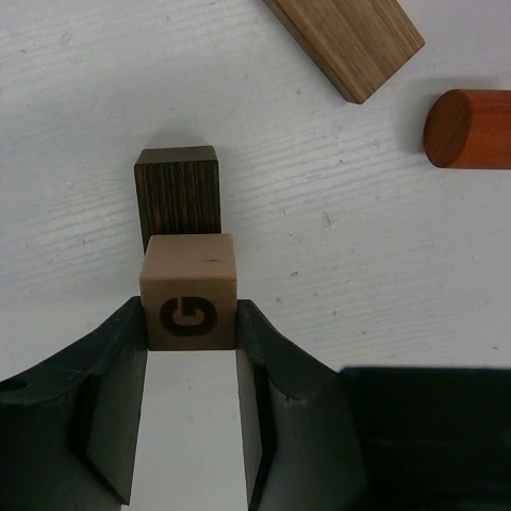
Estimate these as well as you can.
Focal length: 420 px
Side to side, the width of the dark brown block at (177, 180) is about 0.029 m.
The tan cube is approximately 0.030 m in width.
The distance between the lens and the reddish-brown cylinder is 0.144 m.
